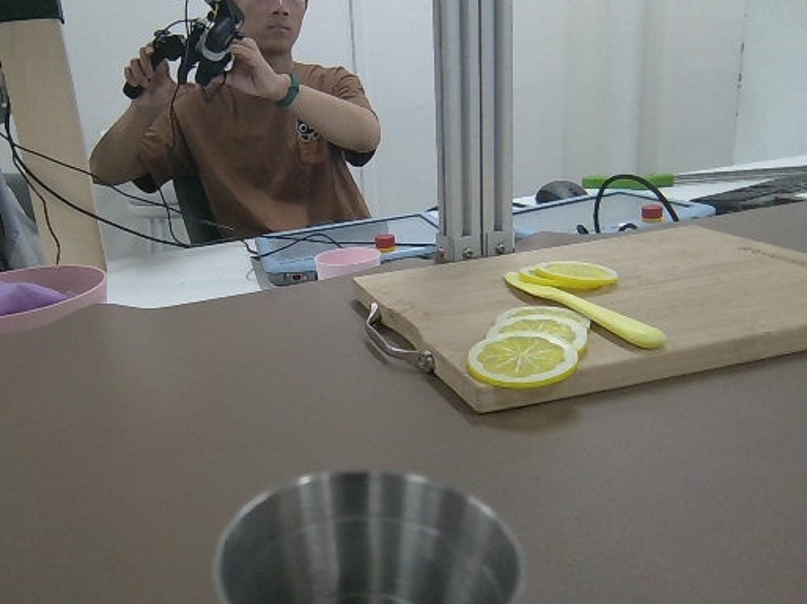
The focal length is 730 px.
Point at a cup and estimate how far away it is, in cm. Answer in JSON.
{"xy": [368, 585], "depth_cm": 23.3}
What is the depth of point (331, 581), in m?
0.233
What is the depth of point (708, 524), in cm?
29.2
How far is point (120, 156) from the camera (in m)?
1.474
